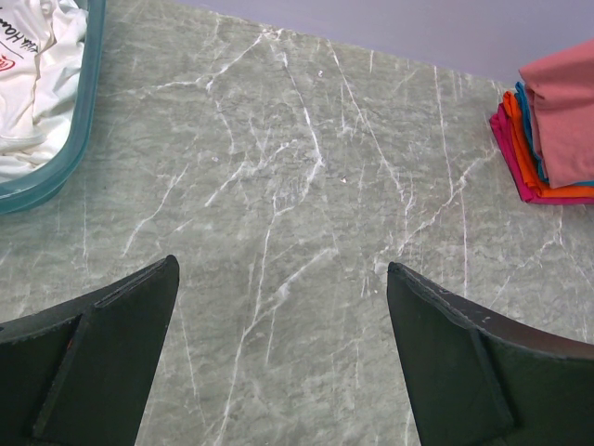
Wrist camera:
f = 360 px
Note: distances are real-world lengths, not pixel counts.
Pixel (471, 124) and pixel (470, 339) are 70.5 cm apart.
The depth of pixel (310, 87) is 56.1 cm.
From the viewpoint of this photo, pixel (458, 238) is 54.2 cm away.
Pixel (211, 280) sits 38.3 cm from the camera.
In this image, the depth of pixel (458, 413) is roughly 8.4 cm.
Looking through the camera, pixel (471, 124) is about 68.2 cm away.
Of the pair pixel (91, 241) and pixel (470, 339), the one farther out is pixel (91, 241).
